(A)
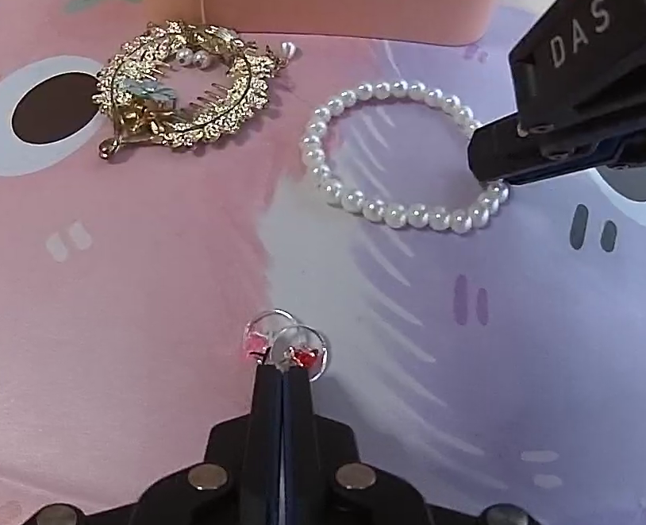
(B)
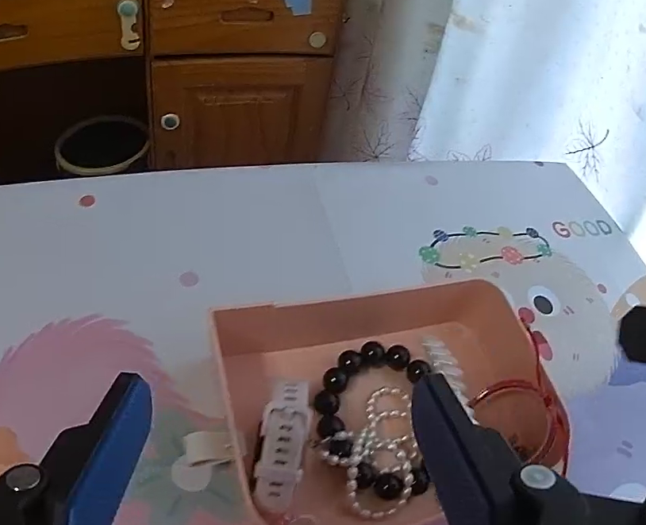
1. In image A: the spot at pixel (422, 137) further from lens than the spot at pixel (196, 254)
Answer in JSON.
{"result": true}
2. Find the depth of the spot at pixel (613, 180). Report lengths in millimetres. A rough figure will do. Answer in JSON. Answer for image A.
{"result_mm": 183}
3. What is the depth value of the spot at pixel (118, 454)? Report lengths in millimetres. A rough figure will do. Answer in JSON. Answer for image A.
{"result_mm": 118}
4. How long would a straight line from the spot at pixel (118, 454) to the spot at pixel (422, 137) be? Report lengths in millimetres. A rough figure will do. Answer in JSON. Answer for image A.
{"result_mm": 150}
